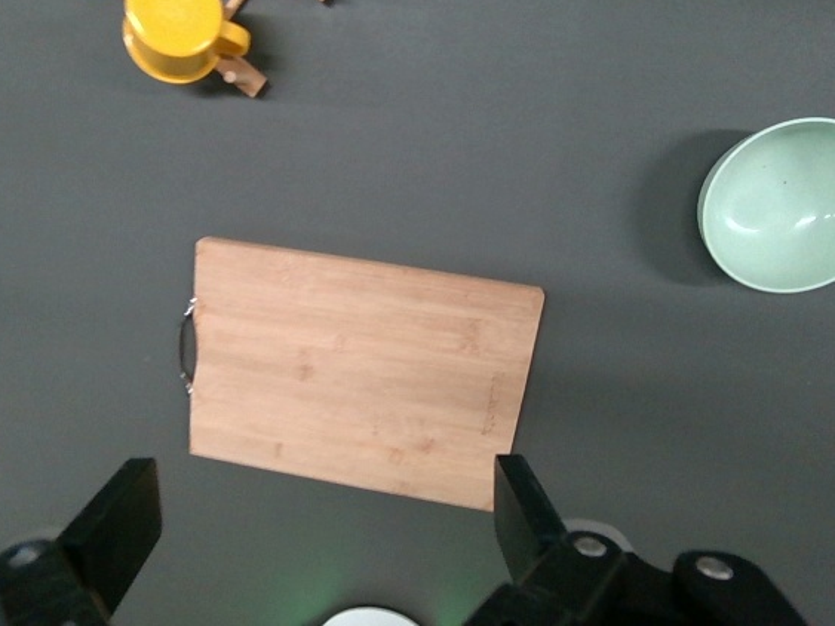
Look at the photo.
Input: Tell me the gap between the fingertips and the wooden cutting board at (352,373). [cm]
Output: 40.2
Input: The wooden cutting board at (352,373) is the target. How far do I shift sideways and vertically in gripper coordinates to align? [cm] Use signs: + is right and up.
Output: -0.3, -6.8
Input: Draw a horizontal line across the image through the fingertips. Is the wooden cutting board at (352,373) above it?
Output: yes
